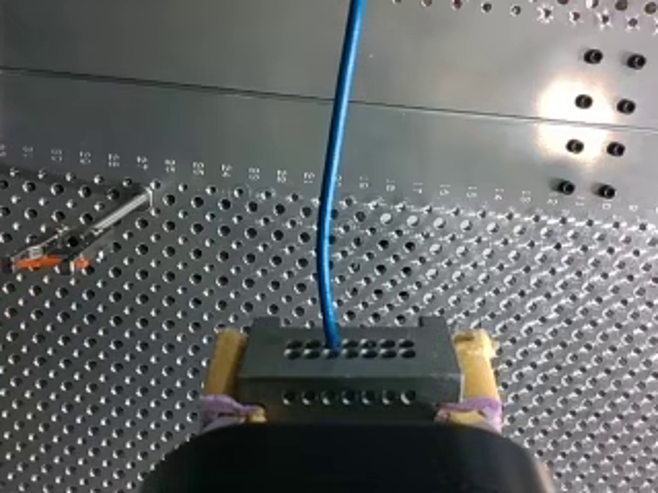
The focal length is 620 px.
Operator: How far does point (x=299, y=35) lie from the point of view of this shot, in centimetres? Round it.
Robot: 42 centimetres.
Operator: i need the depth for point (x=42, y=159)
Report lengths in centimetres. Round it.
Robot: 45 centimetres.
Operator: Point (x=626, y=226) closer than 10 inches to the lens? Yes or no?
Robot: No.
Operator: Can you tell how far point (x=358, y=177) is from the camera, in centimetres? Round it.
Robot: 45 centimetres.
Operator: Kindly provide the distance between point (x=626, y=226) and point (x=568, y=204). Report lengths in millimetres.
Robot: 48 millimetres.
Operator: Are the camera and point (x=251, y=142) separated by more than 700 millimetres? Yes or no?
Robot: No.
